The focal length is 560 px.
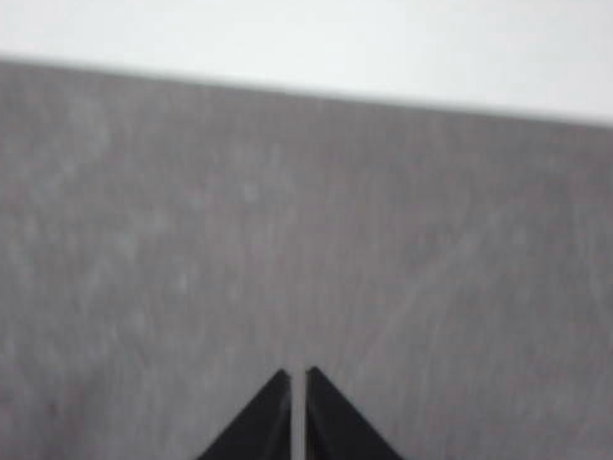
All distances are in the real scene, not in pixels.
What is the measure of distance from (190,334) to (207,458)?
0.260 m

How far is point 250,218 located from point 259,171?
3.26 inches

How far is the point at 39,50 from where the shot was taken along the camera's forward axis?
2.341ft

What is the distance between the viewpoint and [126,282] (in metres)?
0.369

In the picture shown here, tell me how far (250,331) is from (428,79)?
0.468m

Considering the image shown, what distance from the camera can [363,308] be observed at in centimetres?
37.6

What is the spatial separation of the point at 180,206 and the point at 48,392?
0.200m

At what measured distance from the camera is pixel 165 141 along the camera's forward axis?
554 millimetres

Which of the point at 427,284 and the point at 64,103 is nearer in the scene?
the point at 427,284

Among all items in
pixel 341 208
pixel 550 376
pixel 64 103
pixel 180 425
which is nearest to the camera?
pixel 180 425

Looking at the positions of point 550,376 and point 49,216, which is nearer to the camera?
point 550,376

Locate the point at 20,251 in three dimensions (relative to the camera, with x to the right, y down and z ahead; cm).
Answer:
(-19.5, 1.5, 38.3)

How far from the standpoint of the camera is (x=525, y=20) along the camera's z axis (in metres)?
0.652

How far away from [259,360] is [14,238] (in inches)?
8.00

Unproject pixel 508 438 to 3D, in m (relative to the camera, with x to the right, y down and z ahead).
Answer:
(0.107, 0.110, 0.300)

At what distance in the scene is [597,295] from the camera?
0.419 metres

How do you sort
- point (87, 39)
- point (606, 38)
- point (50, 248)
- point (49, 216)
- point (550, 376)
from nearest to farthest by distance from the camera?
1. point (550, 376)
2. point (50, 248)
3. point (49, 216)
4. point (606, 38)
5. point (87, 39)

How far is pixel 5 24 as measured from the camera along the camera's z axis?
698mm

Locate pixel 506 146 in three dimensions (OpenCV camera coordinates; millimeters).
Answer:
(224, -93, 644)

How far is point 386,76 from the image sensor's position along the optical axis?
0.700m

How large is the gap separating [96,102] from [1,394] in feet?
1.327

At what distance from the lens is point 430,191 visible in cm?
52.8

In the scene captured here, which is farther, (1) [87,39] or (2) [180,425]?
(1) [87,39]
